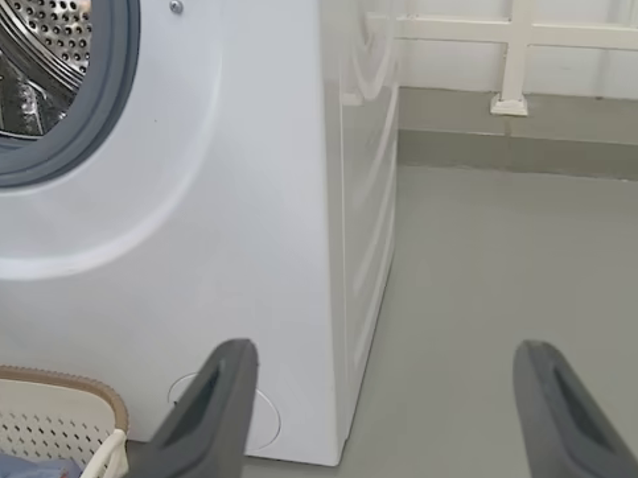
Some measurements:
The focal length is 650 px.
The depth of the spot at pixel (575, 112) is 119 cm.
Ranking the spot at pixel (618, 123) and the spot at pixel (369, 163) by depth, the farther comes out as the spot at pixel (618, 123).
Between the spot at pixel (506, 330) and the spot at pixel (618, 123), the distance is 58 cm.
